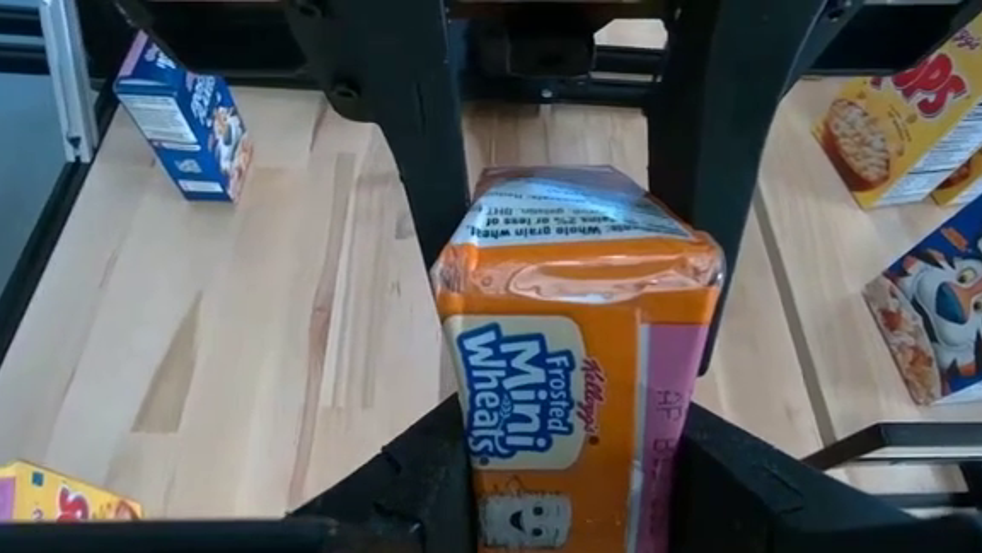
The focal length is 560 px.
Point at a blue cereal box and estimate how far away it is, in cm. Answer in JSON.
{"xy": [176, 101], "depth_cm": 38.7}
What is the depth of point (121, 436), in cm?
38.4
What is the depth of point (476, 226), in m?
0.084
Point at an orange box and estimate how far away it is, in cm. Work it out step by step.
Position in the image: (578, 275)
Edge pixels: (461, 390), (691, 390)
Size in pixels = 691 - 461 = 230 px
True size: about 3.3 cm
Distance from the camera = focal length * true size / size in pixels = 560 * 3.3 / 230 = 8.0 cm
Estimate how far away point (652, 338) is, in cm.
7.7
